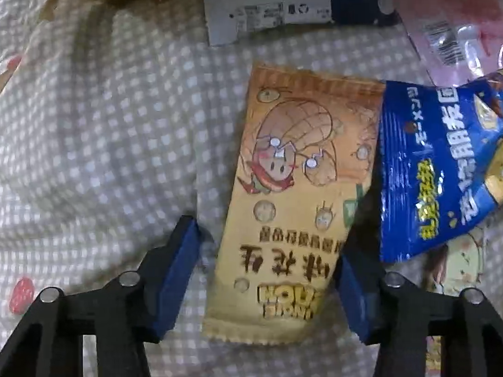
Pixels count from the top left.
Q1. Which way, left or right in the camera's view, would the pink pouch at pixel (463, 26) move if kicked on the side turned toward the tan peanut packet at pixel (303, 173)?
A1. Right.

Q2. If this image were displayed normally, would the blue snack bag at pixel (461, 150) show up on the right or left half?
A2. Right.

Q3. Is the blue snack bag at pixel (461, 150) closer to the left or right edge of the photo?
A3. Right.

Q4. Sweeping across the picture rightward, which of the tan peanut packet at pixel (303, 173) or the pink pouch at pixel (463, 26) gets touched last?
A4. The pink pouch.

